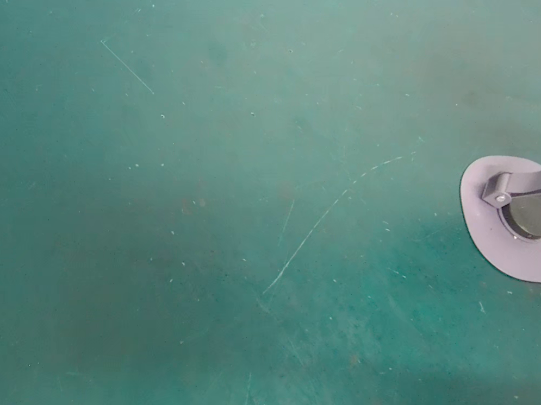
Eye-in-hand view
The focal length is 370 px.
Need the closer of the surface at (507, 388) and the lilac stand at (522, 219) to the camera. surface at (507, 388)
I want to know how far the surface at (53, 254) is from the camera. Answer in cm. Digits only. 18.1
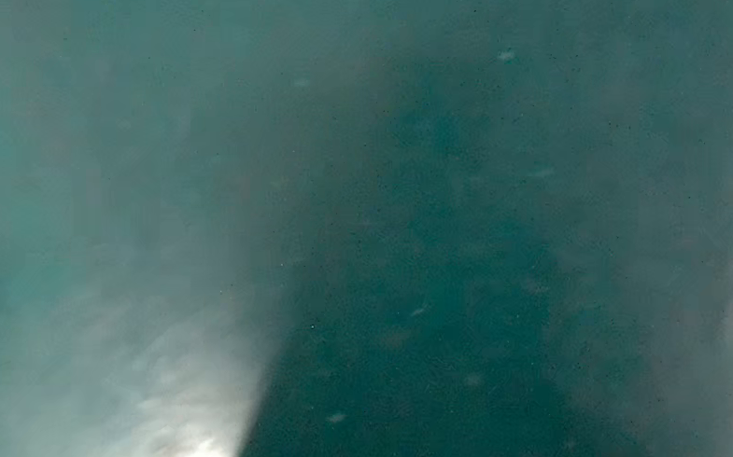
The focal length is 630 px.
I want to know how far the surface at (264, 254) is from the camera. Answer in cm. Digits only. 10.0
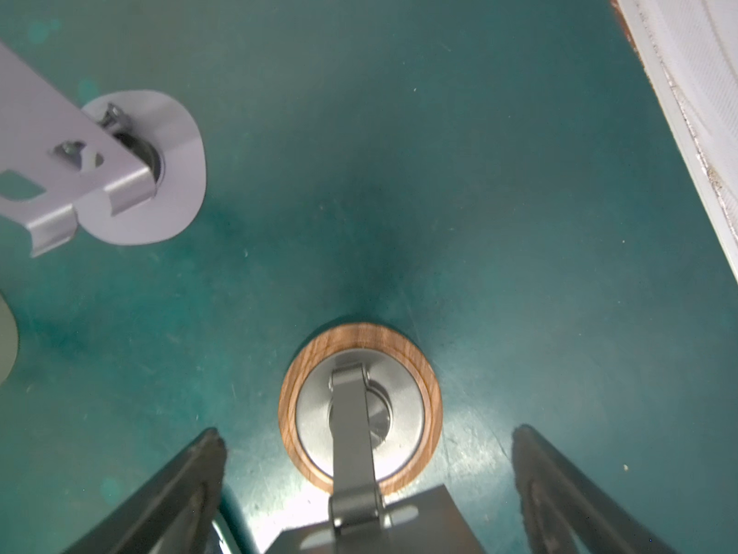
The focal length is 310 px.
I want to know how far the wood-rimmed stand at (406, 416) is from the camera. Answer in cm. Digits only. 17.8
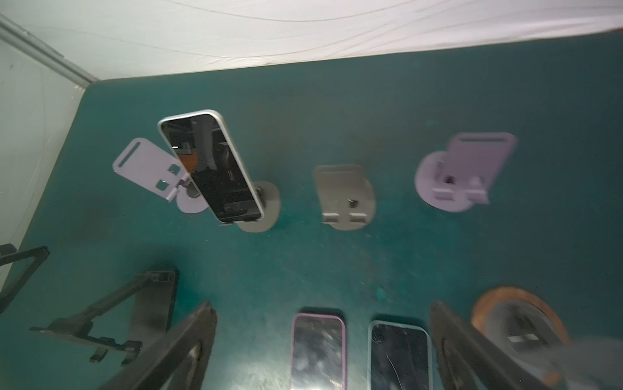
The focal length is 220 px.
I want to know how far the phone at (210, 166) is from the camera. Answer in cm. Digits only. 25.6
